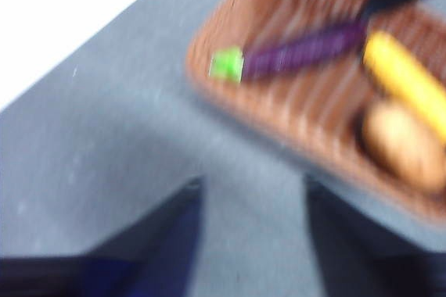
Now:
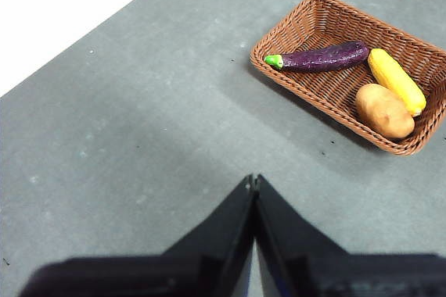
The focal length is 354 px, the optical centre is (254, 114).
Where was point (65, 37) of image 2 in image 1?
[47, 59]
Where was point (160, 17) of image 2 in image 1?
[144, 32]
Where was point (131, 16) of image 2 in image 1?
[114, 33]
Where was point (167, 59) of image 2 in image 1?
[153, 75]
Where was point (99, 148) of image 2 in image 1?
[88, 172]
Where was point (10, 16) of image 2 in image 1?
out of view
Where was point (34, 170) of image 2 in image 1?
[22, 200]
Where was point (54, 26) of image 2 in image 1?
[35, 49]
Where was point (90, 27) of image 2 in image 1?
[73, 47]
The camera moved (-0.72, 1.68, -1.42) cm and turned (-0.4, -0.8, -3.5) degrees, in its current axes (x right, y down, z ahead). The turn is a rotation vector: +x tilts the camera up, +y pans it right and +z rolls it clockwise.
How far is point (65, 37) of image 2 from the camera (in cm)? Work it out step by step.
In image 1: (47, 59)
Lens distortion: small
With the camera's turn undone = (47, 59) rotated by (0.4, 0.8, 3.5) degrees = (57, 45)
Parallax in x = 57 - 65 = -8 px, too small to triangulate
Depth ≈ 71.0 cm
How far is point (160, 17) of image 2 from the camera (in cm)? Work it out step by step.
In image 1: (144, 32)
Lens distortion: small
With the camera's turn undone = (144, 32) rotated by (0.4, 0.8, 3.5) degrees = (154, 23)
Parallax in x = 154 - 160 = -6 px, too small to triangulate
Depth ≈ 74.4 cm
